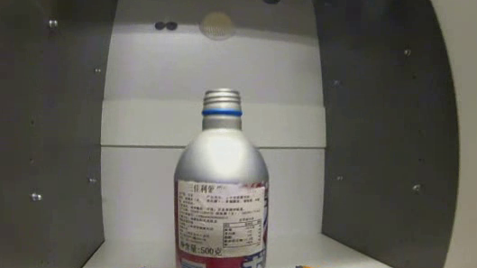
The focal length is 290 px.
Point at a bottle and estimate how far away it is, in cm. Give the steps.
Pixel: (220, 170)
Edges: (175, 214), (267, 214)
Size in pixels = 267 − 175 = 92 px
Actual size ≈ 5.2 cm
Depth = focal length × actual size / size in pixels = 290 × 5.2 / 92 = 16.4 cm
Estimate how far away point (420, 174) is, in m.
0.236
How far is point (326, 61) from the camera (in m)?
0.432
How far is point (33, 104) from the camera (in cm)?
18.7
